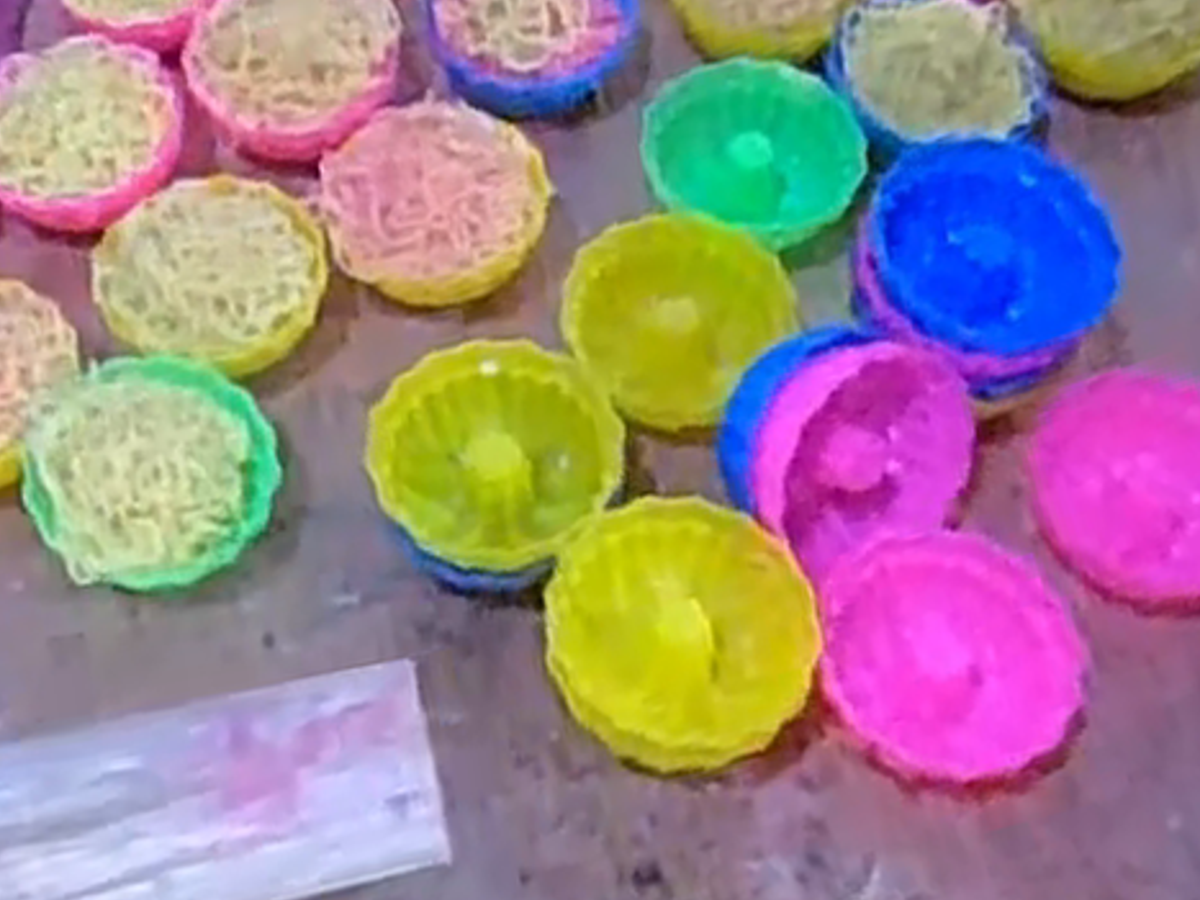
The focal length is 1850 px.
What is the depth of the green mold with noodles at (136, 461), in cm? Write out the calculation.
Opposite edges: (21, 474), (283, 474)
True size ≈ 6.7 cm
Size in pixels = 283 - 21 = 262 px
Depth = focal length * true size / size in pixels = 1850 * 6.7 / 262 = 47.3 cm
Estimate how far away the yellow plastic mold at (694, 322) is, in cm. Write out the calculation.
Opposite edges: (772, 251), (626, 420)
True size ≈ 6.0 cm
Size in pixels = sqrt((772 - 626)^2 + (420 - 251)^2) = 223 px
Depth = focal length * true size / size in pixels = 1850 * 6.0 / 223 = 49.8 cm
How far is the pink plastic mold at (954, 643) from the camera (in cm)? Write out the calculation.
Opposite edges: (819, 663), (1089, 661)
True size ≈ 6.6 cm
Size in pixels = sqrt((1089 - 819)^2 + (663 - 661)^2) = 270 px
Depth = focal length * true size / size in pixels = 1850 * 6.6 / 270 = 45.2 cm
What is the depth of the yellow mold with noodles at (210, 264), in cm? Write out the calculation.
Opposite edges: (89, 276), (331, 276)
True size ≈ 6.6 cm
Size in pixels = 331 - 89 = 242 px
Depth = focal length * true size / size in pixels = 1850 * 6.6 / 242 = 50.5 cm
